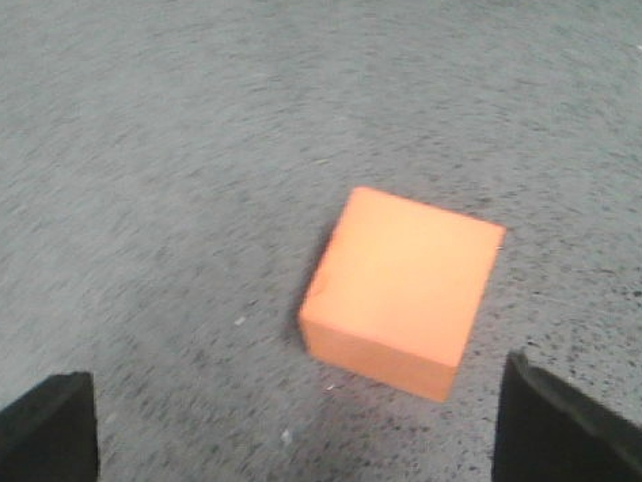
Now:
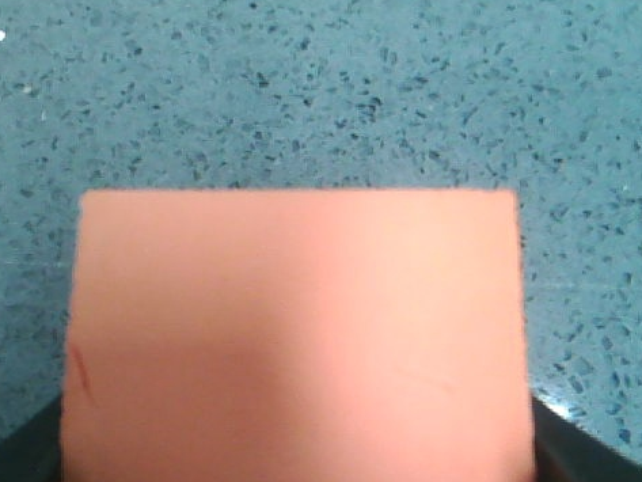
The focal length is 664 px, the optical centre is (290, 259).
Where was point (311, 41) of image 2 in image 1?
[461, 164]
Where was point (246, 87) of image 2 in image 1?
[425, 179]
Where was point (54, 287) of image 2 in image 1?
[316, 250]
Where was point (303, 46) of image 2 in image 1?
[457, 166]
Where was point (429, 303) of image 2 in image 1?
[487, 260]
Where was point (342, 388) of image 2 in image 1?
[451, 280]
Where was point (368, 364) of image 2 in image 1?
[461, 274]
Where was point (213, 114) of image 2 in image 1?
[406, 189]
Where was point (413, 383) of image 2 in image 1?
[476, 284]
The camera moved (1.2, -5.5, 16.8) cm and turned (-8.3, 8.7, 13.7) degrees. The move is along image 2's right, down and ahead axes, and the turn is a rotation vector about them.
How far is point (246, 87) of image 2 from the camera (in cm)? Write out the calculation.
Same point in image 1: (425, 179)
Lens distortion: small
With the camera's turn undone = (425, 179) rotated by (8.3, -8.7, -13.7) degrees = (291, 63)
Disparity in x = 291 - 246 = 45 px
Pixels from centre = 291 - 290 = 1 px
Depth = (focal length * move right - pixels from centre * move ahead) / disparity = (664 * 1.2 - 1 * 16.8) / 45 = (796.8 - 16.8) / 45 = 780 / 45 = 17.3 cm
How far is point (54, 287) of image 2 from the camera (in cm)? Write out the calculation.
Same point in image 1: (316, 250)
Lens distortion: small
With the camera's turn undone = (316, 250) rotated by (8.3, -8.7, -13.7) degrees = (201, 159)
Disparity in x = 201 - 54 = 147 px
Pixels from centre = 201 - 290 = -89 px
Depth = (focal length * move right - pixels from centre * move ahead) / disparity = (664 * 1.2 - (-89) * 16.8) / 147 = (796.8 - (-1495.2)) / 147 = 2292 / 147 = 15.6 cm
